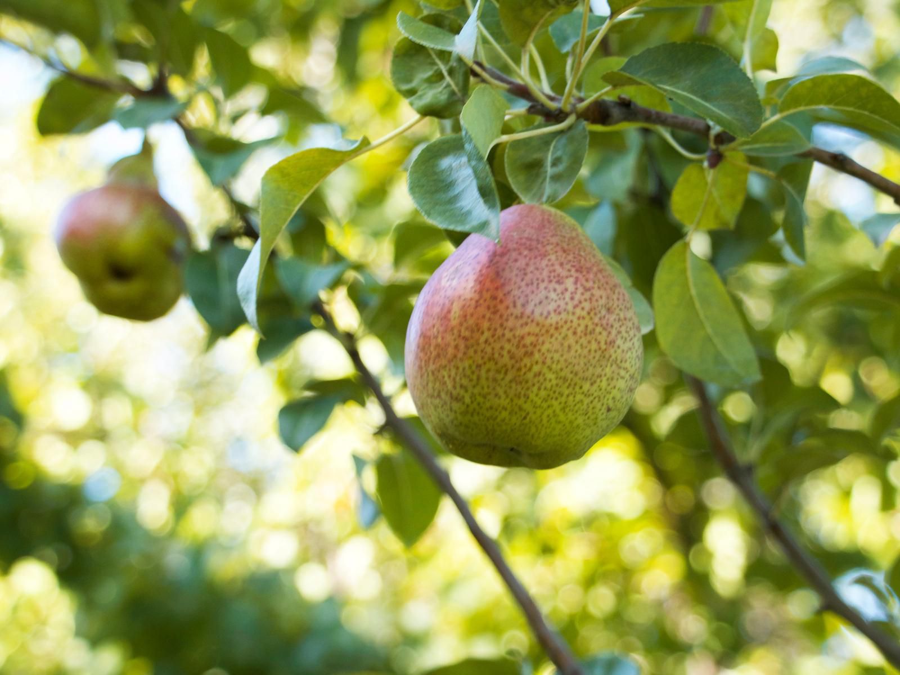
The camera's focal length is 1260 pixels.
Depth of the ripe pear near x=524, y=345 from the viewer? 14.6 inches
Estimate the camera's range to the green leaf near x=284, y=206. 15.1 inches
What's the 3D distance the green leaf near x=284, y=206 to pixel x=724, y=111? 5.4 inches
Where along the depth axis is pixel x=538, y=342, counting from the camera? 14.7 inches
